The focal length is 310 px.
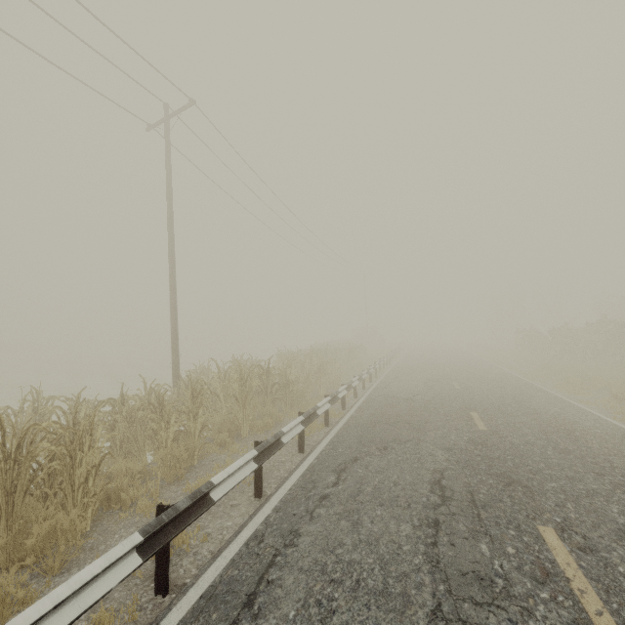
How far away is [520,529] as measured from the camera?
389 cm

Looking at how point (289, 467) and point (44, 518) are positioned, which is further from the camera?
point (289, 467)

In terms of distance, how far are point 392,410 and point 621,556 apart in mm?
6637

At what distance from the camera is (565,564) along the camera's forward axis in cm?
330

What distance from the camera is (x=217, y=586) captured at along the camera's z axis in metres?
3.23

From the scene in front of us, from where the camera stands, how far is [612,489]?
15.9 ft

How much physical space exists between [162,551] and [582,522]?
201 inches

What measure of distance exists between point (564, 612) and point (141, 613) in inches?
155

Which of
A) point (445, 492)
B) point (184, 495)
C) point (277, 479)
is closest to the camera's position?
point (445, 492)

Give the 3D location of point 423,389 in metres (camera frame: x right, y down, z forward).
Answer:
(4.74, 3.28, 13.36)

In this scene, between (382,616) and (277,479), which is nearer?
(382,616)

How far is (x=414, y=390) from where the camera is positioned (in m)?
13.2

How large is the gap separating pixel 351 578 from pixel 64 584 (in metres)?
2.51

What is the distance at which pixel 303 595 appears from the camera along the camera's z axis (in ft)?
9.98

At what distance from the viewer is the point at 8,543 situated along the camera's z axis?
143 inches

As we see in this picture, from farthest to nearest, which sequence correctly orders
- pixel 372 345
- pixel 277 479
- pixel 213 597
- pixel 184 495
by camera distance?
pixel 372 345, pixel 277 479, pixel 184 495, pixel 213 597

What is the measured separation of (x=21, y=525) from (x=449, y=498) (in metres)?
5.68

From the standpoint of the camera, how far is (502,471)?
5496 mm

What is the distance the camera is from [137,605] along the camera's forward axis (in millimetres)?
3186

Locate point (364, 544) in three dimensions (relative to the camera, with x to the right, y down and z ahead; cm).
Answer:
(62, 277, 373)

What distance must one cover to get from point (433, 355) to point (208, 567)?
97.9 ft
